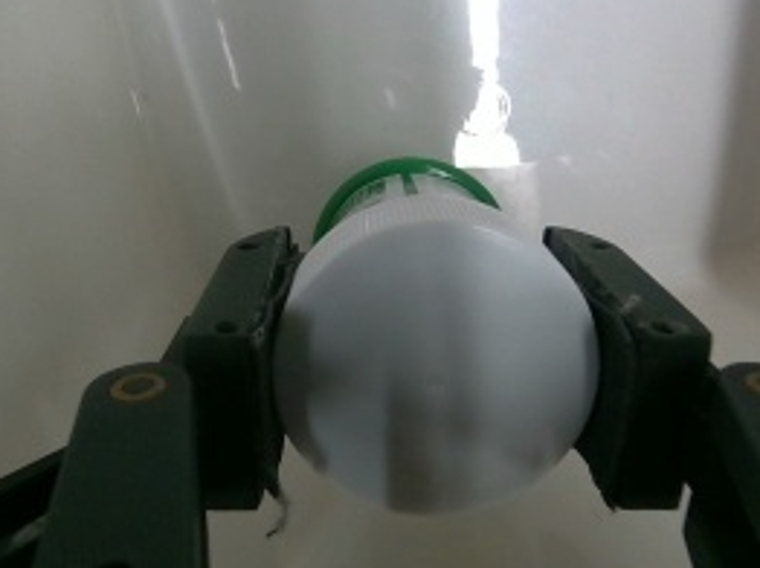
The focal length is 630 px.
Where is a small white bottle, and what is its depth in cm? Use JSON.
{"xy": [439, 349], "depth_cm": 7.8}
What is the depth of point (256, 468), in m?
0.08
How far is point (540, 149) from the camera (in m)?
0.15
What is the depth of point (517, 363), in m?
0.08
